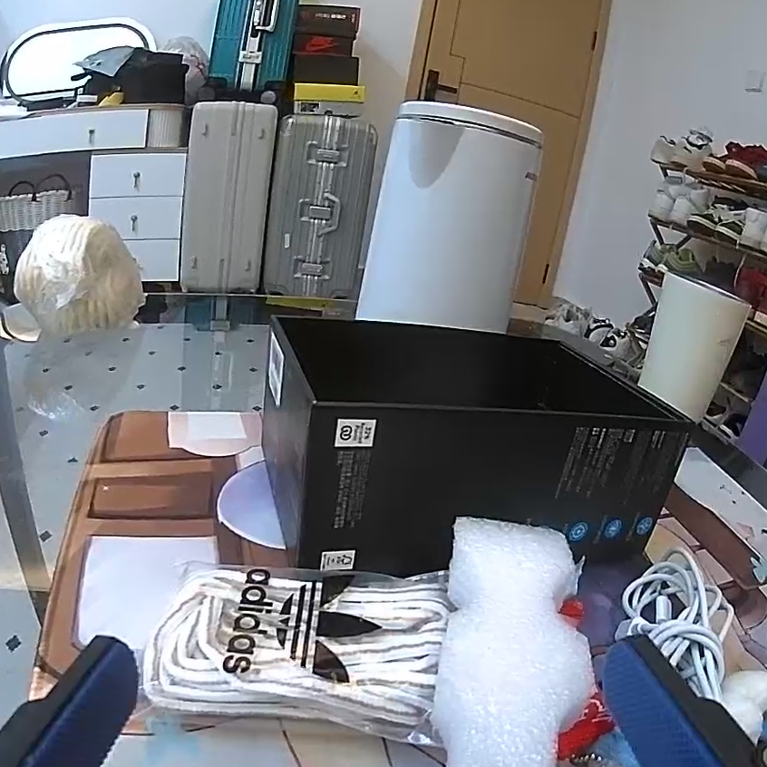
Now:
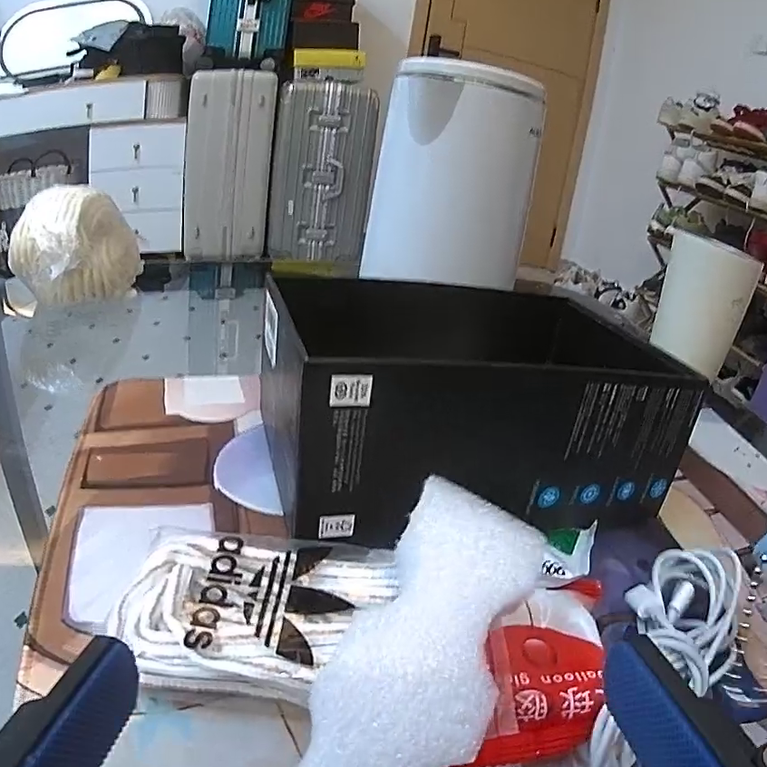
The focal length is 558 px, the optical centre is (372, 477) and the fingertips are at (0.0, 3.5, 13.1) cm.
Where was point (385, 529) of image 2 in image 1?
[389, 561]
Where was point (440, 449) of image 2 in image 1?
[438, 488]
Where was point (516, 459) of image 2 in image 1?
[510, 498]
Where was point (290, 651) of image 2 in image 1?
[325, 671]
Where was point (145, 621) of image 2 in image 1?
[182, 650]
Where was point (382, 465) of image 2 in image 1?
[382, 503]
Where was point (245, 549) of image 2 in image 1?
[272, 581]
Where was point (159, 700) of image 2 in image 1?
[168, 721]
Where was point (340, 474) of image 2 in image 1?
[342, 511]
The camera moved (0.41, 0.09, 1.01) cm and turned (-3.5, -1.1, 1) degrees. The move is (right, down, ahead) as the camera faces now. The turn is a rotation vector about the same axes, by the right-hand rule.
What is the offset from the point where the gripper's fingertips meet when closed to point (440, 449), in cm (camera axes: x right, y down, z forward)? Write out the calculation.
In image 1: (438, 488)
Lens distortion: small
With the camera's turn undone = (438, 488) rotated by (3.5, 1.1, -1) degrees = (449, 453)
Parallax in x = 449 − 440 = 9 px, too small to triangulate
Estimated depth ≈ 17.9 cm
Right of the camera = (x − centre x) × depth ÷ focal length = (440 − 372) × 17.9 ÷ 558 = 2.2 cm
Down from the camera = (y − centre y) × depth ÷ focal length = (449 − 477) × 17.9 ÷ 558 = -0.9 cm
From the fingertips = (right, down, depth) − fingertips = (2.2, -0.9, 17.9) − (0.0, 3.5, 13.1) = (2.2, -4.4, 4.8) cm
Is that point where the fingertips would close? no
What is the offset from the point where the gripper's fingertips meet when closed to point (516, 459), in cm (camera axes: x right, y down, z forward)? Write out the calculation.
In image 1: (510, 498)
Lens distortion: small
With the camera's turn undone = (510, 498) rotated by (3.5, 1.1, -1) degrees = (521, 461)
Parallax in x = 521 − 516 = 5 px, too small to triangulate
Estimated depth ≈ 19.2 cm
Right of the camera ≈ 5.1 cm
Down from the camera ≈ -0.7 cm
From the fingertips = (right, down, depth) − fingertips = (5.1, -0.7, 19.2) − (0.0, 3.5, 13.1) = (5.1, -4.2, 6.1) cm
Is that point where the fingertips would close? no
